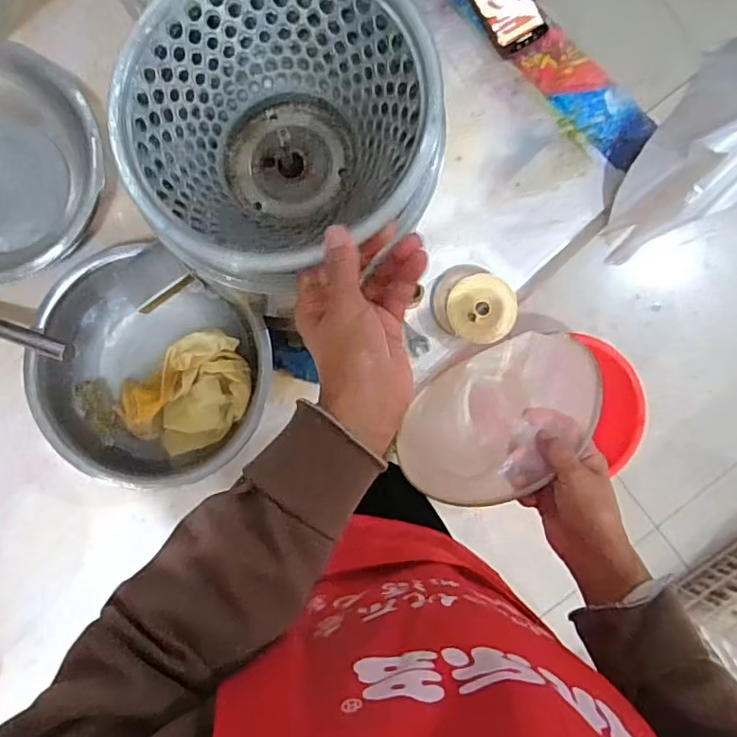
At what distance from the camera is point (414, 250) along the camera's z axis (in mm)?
386

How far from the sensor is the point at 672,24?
53.77 inches

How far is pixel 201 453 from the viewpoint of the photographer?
2.648ft

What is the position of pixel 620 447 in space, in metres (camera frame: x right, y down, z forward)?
(0.485, 0.158, 1.159)

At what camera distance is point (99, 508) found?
2.684ft

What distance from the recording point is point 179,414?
31.07 inches

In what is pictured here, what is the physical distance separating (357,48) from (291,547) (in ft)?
1.187

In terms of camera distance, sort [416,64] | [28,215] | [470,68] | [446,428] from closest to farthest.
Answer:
[416,64], [446,428], [28,215], [470,68]

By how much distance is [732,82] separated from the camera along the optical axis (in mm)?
673

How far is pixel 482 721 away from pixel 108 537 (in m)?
0.739

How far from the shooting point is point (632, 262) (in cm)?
138.7

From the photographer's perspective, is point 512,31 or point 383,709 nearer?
point 383,709

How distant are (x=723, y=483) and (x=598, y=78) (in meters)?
1.016

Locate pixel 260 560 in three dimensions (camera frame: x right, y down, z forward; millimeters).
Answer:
(-63, 111, 319)

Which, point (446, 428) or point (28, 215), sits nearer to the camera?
point (446, 428)

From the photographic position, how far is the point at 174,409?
78.7 centimetres

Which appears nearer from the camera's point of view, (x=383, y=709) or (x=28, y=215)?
(x=383, y=709)

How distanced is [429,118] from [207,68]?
186 millimetres

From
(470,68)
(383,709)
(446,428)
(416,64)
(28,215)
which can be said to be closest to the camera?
(383,709)

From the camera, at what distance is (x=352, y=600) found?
1.343ft

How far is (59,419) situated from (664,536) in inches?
51.78

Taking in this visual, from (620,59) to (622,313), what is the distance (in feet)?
2.000

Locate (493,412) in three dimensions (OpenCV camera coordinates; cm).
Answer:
(12.1, 4.5, 57.7)
